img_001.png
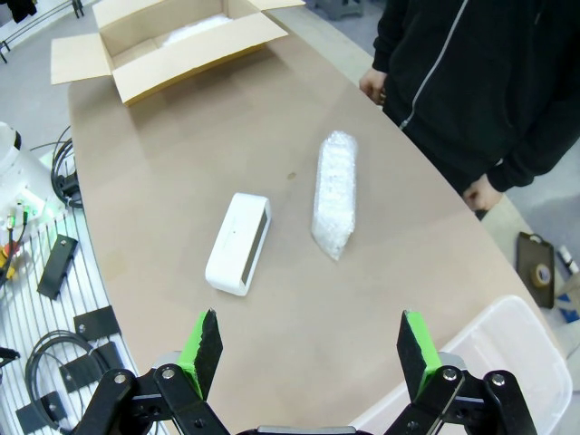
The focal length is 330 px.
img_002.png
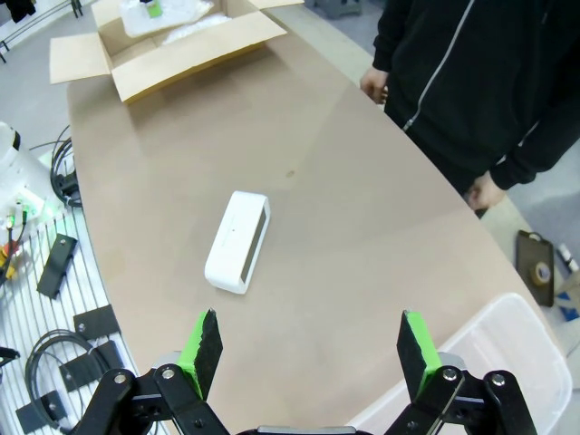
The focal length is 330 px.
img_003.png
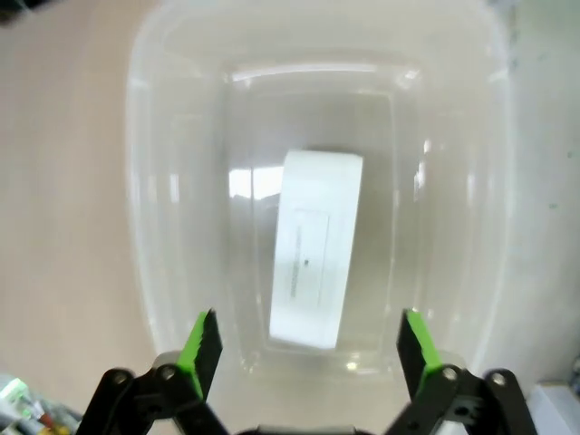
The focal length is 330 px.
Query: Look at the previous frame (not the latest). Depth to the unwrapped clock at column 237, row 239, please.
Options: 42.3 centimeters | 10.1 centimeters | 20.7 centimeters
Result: 42.3 centimeters
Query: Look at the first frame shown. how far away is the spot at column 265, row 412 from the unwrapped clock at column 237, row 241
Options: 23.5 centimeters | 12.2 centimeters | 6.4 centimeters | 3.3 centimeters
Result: 23.5 centimeters
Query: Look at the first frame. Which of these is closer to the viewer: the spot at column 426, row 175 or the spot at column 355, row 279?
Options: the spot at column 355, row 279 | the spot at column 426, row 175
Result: the spot at column 355, row 279
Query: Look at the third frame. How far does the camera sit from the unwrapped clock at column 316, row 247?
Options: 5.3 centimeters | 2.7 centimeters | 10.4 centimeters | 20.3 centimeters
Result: 20.3 centimeters
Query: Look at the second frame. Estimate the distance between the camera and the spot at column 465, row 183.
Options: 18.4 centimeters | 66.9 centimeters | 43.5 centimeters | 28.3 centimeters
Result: 66.9 centimeters
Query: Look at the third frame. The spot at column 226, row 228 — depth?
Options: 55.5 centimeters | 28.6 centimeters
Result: 28.6 centimeters
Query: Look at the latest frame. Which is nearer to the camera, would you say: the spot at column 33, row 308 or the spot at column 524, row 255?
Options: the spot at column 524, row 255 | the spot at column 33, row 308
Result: the spot at column 524, row 255
